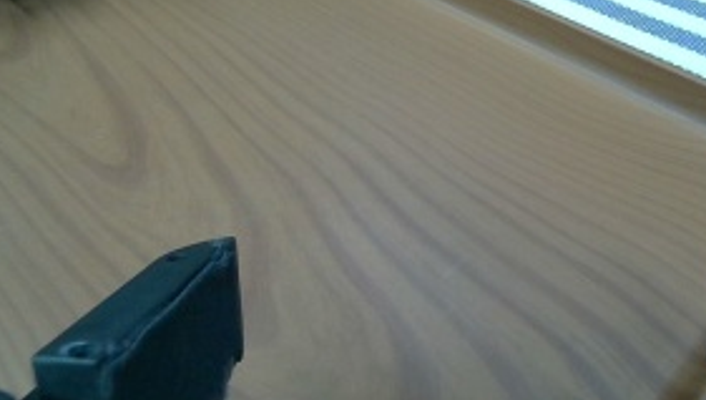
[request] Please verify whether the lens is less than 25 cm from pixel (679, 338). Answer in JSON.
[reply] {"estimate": true}
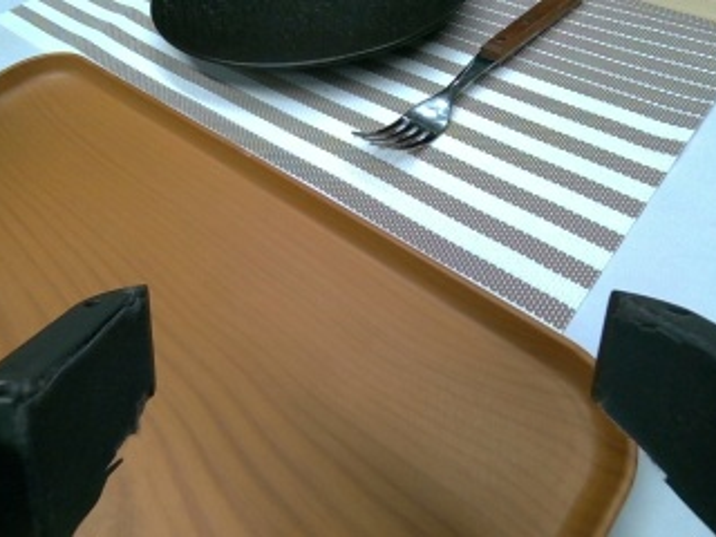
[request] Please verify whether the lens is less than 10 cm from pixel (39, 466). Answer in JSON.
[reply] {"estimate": true}
